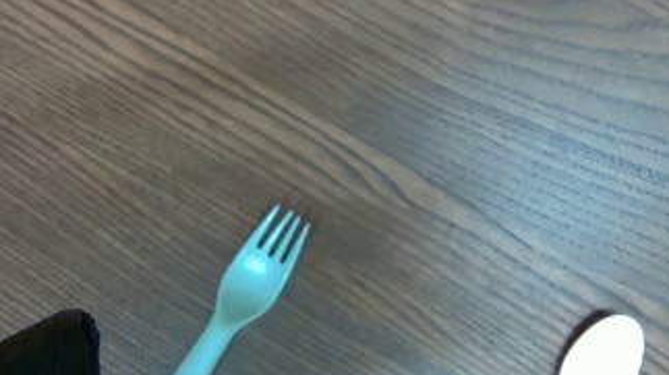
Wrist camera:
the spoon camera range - 0.305 meters
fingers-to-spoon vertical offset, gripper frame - 0.166 meters down
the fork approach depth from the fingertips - 0.166 meters
